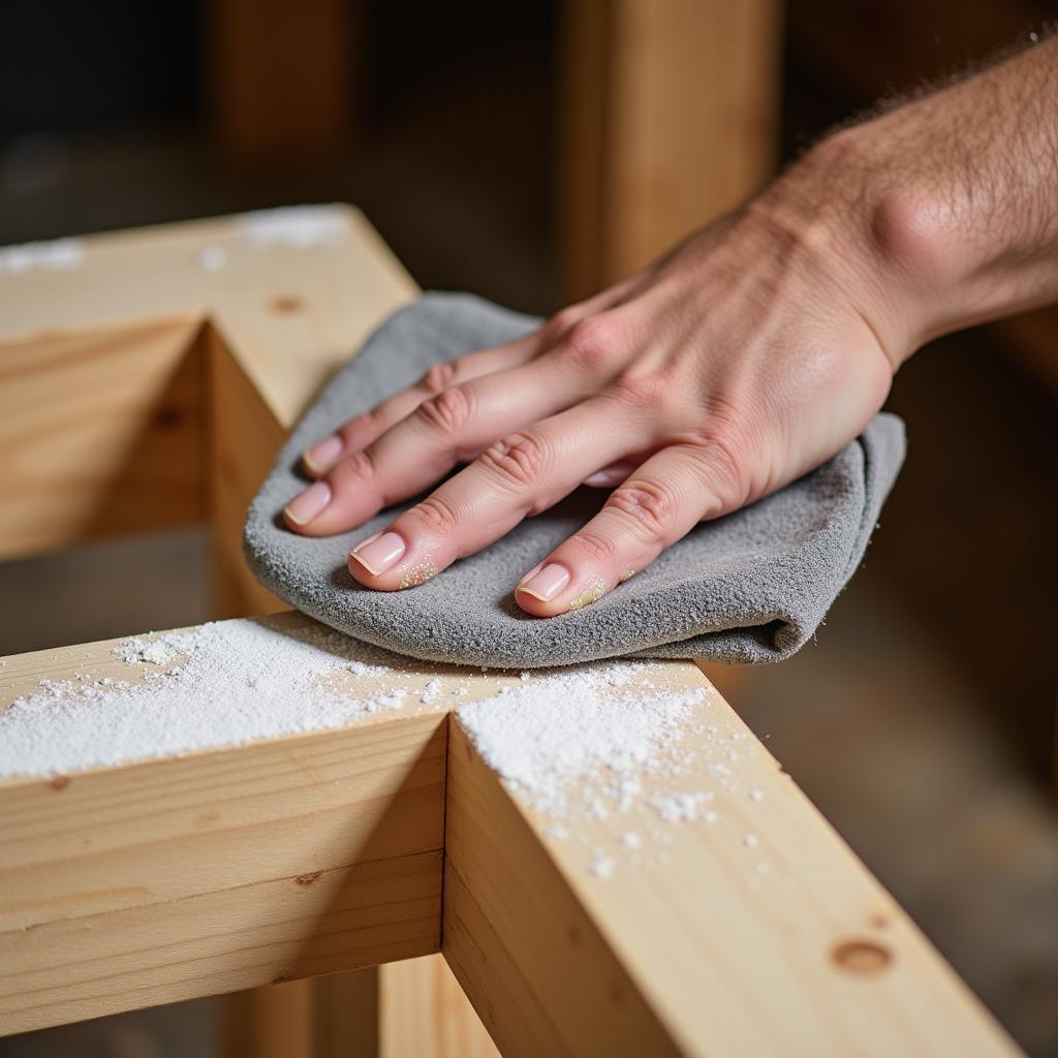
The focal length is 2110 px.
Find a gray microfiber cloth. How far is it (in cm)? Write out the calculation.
Pixel: (647, 612)
Edge pixels: (255, 500), (847, 574)
Size in pixels = √((847 − 255)² + (574 − 500)²) = 597 px
Real size ≈ 17.5 cm
Distance = focal length × real size ÷ size in pixels = 2110 × 17.5 ÷ 597 = 61.9 cm
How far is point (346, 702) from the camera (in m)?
0.572
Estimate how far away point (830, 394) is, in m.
0.667
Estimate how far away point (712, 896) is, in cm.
51.7
